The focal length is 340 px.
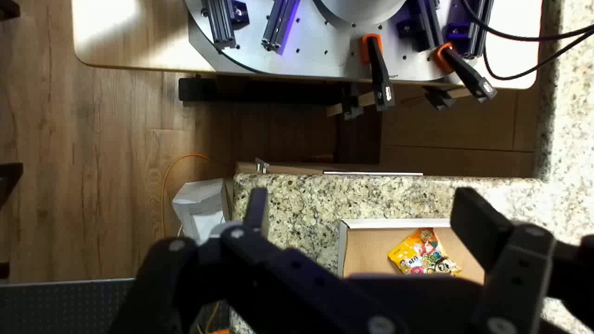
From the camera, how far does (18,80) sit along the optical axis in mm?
1202

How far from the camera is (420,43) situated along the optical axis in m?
0.545

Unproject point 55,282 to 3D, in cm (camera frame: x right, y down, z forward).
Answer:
(-90.7, 42.7, 126.8)

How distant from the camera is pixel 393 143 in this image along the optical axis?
41.91 inches

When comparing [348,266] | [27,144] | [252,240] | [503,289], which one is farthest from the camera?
[27,144]

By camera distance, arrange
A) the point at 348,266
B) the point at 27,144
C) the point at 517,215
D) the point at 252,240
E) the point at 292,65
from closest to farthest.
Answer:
the point at 252,240 < the point at 292,65 < the point at 348,266 < the point at 517,215 < the point at 27,144

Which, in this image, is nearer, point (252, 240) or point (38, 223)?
point (252, 240)

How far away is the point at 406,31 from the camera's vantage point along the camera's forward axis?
537mm

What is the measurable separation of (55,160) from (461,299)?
1.491m

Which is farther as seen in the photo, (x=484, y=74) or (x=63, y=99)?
(x=63, y=99)

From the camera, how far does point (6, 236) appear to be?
48.60 inches

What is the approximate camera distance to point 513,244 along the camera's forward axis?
0.108 meters

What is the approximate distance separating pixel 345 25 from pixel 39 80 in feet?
4.000

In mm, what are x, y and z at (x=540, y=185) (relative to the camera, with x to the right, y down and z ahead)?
(450, 32, 635)

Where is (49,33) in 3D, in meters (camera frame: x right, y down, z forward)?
(-0.886, -0.478, 1.208)

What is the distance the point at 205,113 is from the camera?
4.412 ft

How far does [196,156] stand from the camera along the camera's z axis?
1350 mm

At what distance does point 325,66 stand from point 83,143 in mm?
1122

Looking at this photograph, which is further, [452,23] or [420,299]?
[452,23]

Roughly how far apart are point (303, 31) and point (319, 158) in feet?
3.169

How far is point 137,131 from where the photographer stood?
1.298 metres

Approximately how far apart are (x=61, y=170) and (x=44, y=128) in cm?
15.8

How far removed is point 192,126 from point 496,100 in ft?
3.405
